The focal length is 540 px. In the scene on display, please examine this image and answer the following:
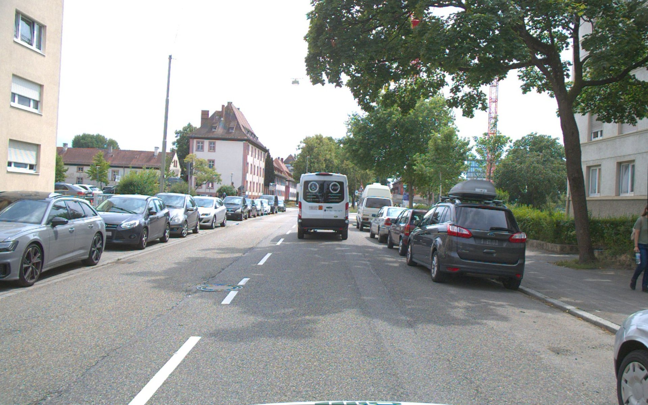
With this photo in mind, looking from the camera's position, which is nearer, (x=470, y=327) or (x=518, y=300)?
(x=470, y=327)

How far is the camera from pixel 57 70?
2760cm

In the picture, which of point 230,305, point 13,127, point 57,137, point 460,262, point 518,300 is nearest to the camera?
point 230,305

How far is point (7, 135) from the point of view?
2400cm

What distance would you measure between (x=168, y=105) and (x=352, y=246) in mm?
23054

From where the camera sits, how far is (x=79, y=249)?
36.7 feet

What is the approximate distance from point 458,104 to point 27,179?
19.8 metres

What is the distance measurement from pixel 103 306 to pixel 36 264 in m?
2.64

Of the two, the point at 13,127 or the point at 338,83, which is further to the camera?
the point at 13,127

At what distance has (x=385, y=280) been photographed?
421 inches

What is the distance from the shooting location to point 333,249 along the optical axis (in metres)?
17.2

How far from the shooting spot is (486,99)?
65.0 feet

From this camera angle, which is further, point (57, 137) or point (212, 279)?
point (57, 137)

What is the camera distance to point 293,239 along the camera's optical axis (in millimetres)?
21051

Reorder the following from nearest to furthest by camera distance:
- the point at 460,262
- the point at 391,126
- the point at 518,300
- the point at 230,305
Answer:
the point at 230,305 → the point at 518,300 → the point at 460,262 → the point at 391,126

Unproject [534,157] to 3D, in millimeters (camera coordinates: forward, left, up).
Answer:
(57136, -21497, 4223)

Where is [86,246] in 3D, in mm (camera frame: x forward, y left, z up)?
(11509, 5118, -954)

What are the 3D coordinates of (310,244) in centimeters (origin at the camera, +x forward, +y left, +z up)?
(1870, 65, -150)

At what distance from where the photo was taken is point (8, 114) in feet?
78.7

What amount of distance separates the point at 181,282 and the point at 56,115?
2191cm

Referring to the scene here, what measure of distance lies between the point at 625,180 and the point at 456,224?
2134cm

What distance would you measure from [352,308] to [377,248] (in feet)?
34.8

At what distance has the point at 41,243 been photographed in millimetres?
9411
